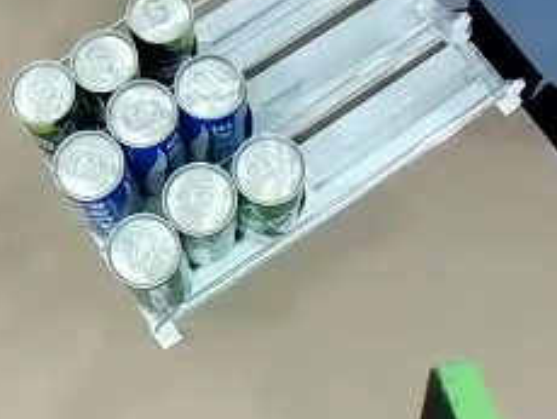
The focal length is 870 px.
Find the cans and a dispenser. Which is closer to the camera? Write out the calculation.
Cans: pixel (144, 156), depth: about 63.2 cm
Dispenser: pixel (357, 35), depth: about 77.4 cm
Depths: 63.2 < 77.4
Closer to the camera: cans
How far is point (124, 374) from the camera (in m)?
0.702
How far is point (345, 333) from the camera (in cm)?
69.4
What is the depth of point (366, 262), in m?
0.711
